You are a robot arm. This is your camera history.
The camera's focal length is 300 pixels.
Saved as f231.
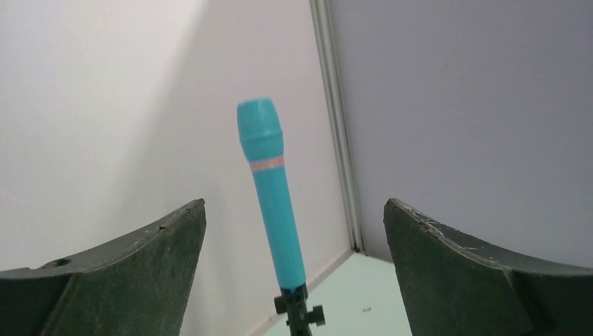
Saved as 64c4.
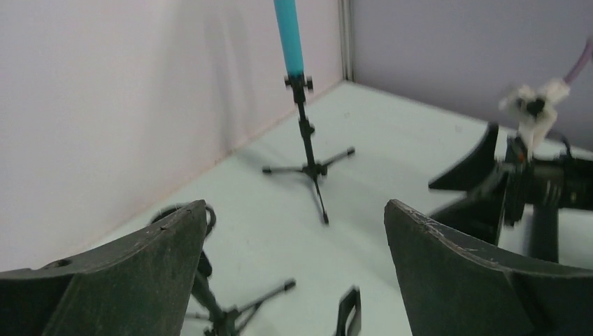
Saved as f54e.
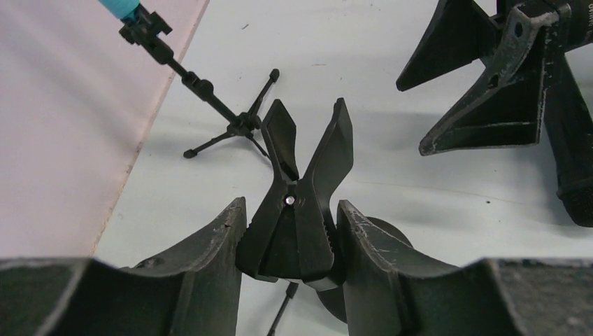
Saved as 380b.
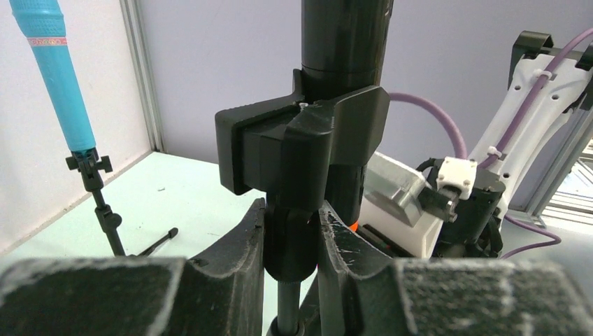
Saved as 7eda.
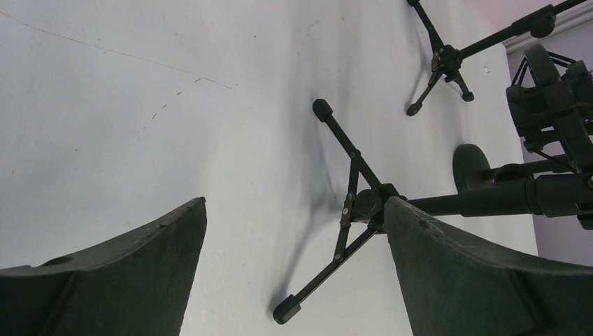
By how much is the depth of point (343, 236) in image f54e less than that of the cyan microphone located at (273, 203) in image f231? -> 7.2 in
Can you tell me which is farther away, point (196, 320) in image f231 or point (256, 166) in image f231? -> point (196, 320) in image f231
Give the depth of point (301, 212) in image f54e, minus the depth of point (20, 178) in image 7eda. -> -1.7 in
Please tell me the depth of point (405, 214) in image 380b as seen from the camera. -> 7.0 in
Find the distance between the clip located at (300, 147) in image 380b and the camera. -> 3.5 in
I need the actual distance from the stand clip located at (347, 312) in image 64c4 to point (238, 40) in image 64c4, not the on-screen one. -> 25.1 in
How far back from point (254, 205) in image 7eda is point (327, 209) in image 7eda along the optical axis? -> 1.8 in
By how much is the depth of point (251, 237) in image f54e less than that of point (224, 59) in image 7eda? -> 5.2 in
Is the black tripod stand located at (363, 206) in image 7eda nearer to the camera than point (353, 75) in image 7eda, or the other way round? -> the black tripod stand located at (363, 206) in image 7eda
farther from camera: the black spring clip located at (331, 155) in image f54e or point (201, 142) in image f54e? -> point (201, 142) in image f54e
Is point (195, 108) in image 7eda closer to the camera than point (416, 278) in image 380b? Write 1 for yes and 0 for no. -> 0
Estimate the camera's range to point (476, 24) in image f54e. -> 10.5 in
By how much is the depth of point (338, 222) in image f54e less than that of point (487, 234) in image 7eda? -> 14.0 in
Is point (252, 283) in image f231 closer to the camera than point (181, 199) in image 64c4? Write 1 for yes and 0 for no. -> 1
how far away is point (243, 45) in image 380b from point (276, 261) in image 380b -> 26.9 in
